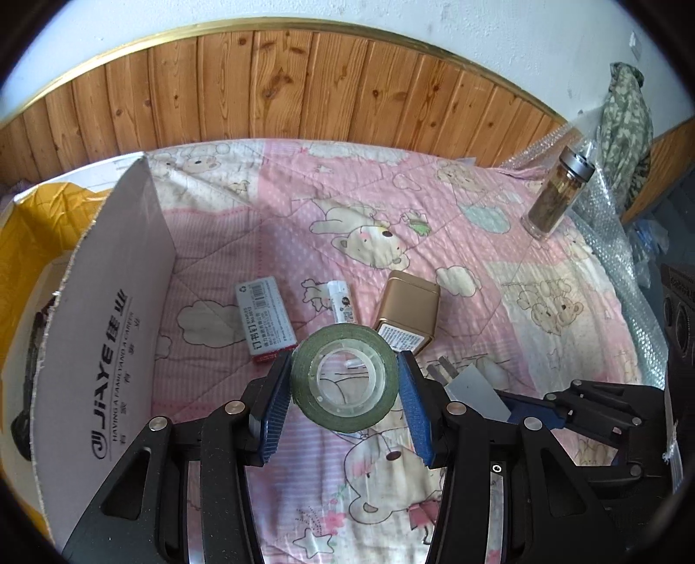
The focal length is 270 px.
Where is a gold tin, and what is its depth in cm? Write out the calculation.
Pixel: (406, 310)
Opposite edges: (379, 305), (436, 322)
Apparent size = sqrt((436 - 379)**2 + (322 - 305)**2) = 59 px
Real size ~ 4.6 cm
Depth = focal length * real size / apparent size = 270 * 4.6 / 59 = 21.1 cm
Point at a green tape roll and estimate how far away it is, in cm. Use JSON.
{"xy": [344, 378], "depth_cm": 20.1}
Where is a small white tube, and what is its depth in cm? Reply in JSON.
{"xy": [342, 300], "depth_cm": 23.5}
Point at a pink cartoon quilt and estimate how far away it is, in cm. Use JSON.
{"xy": [435, 208], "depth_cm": 36.7}
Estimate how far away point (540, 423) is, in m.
0.060
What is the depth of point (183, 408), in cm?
16.2
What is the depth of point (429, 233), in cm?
32.9
